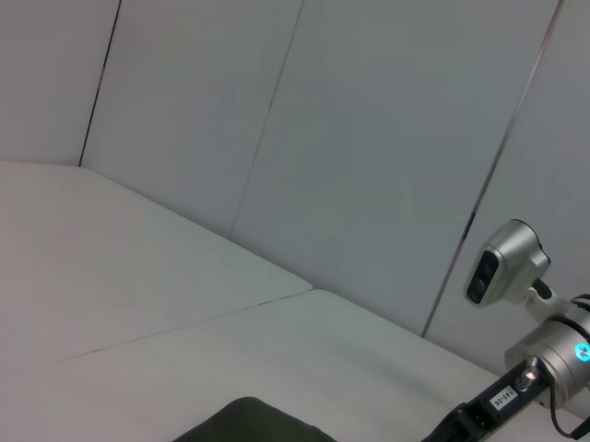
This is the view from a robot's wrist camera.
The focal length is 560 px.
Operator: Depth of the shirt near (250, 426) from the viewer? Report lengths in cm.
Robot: 46.6 cm
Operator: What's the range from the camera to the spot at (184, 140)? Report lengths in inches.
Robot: 41.0 in
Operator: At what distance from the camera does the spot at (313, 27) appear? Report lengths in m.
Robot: 0.913 m
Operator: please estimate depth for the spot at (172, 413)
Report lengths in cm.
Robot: 45.5 cm
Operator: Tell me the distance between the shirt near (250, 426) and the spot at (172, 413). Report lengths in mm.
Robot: 64 mm
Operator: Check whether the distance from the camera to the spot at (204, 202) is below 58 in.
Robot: yes
